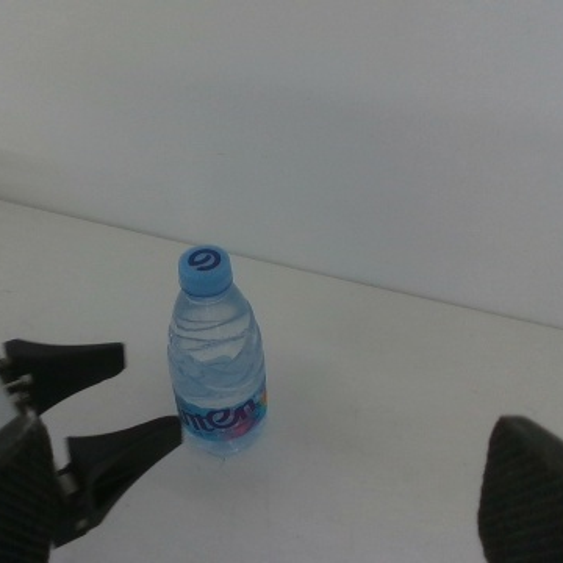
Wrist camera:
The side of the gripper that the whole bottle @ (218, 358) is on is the left.
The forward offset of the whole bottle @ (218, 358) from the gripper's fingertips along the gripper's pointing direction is 297 millimeters.
